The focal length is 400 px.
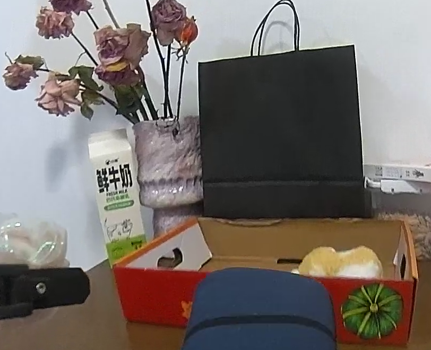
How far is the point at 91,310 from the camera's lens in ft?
1.605

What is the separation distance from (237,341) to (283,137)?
492mm

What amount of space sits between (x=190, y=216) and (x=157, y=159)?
11.2cm

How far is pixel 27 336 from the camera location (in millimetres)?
424

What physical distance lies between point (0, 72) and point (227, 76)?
0.681m

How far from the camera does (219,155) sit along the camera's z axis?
2.042 ft

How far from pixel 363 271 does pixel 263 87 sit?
0.319 m

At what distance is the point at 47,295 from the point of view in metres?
0.133

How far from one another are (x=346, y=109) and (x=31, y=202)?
77.8cm

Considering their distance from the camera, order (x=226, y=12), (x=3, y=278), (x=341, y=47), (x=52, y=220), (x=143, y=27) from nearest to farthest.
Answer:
(x=3, y=278) < (x=341, y=47) < (x=226, y=12) < (x=143, y=27) < (x=52, y=220)

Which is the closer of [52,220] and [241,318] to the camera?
[241,318]

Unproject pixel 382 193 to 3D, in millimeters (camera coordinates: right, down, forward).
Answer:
(241, 20, 539)

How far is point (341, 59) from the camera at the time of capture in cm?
52.4

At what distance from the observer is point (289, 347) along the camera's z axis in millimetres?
103

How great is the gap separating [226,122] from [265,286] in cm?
49.6

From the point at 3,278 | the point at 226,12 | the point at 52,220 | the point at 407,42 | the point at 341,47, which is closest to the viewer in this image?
the point at 3,278

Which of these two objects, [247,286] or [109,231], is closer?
[247,286]

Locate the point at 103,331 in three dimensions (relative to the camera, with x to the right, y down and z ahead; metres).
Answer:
(-0.135, 0.175, 0.421)

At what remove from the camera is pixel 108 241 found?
0.643 m

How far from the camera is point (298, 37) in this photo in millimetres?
645

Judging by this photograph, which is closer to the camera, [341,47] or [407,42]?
[341,47]

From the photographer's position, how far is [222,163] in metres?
0.622

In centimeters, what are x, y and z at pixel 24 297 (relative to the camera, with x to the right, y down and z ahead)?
(-6.7, 3.8, 12.1)
